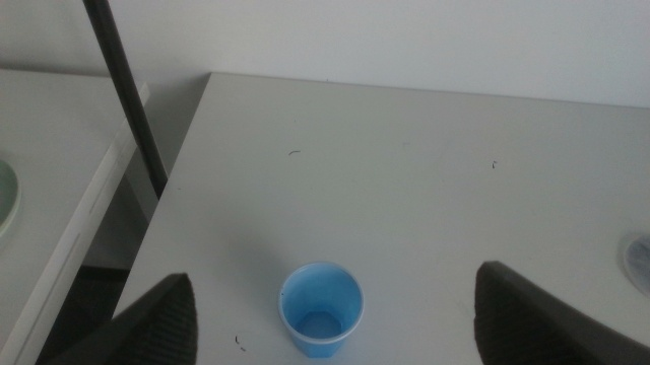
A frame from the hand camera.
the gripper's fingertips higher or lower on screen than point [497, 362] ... Higher.
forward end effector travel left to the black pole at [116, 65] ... 14.7 in.
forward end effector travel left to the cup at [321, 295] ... 10.8 in.
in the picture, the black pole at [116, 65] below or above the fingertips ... Above.
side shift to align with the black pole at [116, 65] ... Left 8.3 in.
